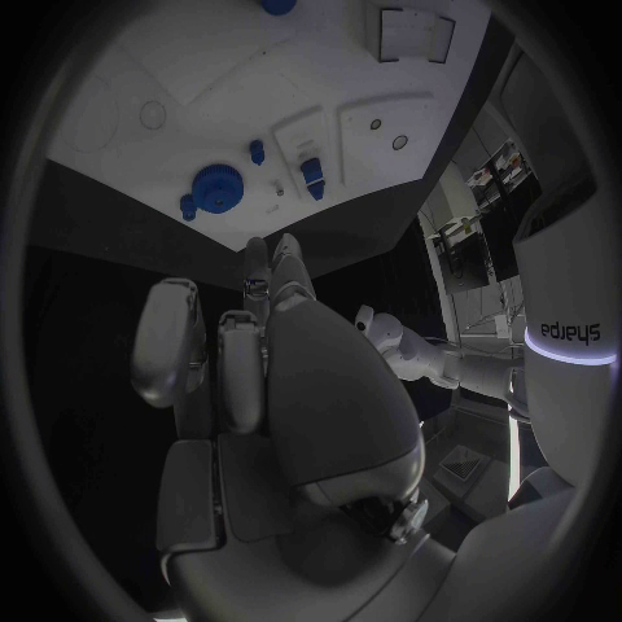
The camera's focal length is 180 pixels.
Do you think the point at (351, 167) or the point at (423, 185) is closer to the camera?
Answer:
the point at (351, 167)
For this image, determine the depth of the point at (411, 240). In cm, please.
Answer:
134.2 cm
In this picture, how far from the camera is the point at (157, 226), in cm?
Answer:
17.4 cm
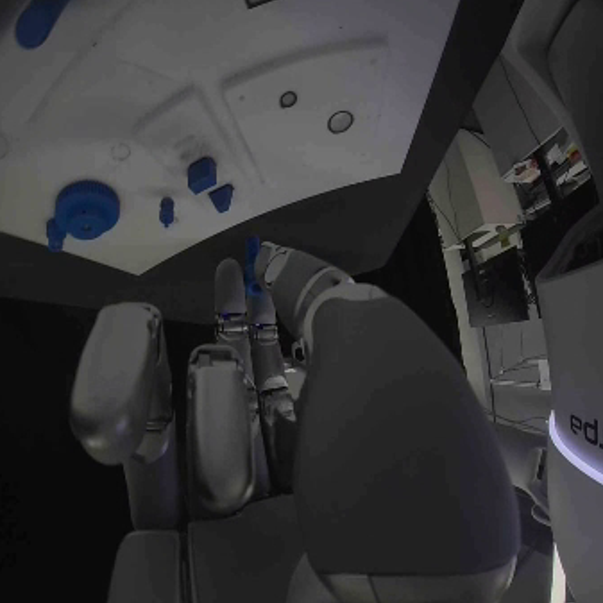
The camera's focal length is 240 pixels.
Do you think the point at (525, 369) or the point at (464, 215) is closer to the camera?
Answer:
the point at (464, 215)
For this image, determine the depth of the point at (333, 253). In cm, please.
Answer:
49.8 cm
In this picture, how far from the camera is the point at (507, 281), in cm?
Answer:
112.5 cm
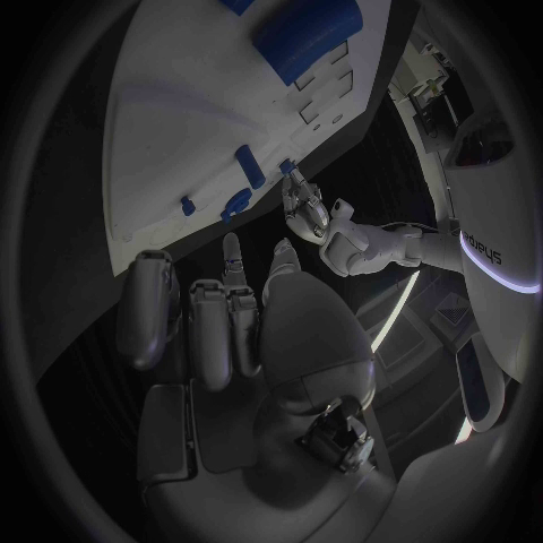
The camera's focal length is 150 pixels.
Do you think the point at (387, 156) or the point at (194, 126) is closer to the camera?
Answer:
the point at (194, 126)
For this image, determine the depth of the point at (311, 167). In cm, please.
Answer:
48.4 cm
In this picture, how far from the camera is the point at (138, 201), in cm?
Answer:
8.9 cm
